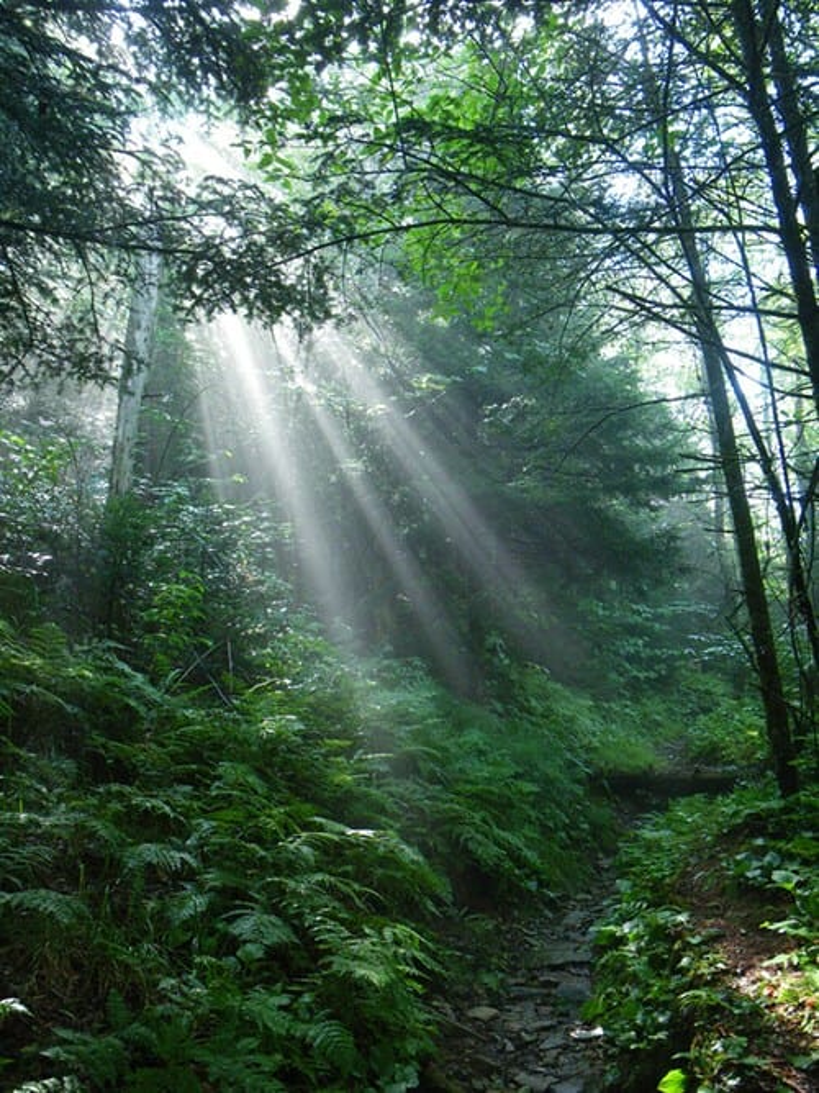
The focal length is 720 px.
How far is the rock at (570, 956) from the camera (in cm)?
600.0
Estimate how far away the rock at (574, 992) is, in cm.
528.5
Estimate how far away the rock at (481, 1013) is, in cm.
493.4
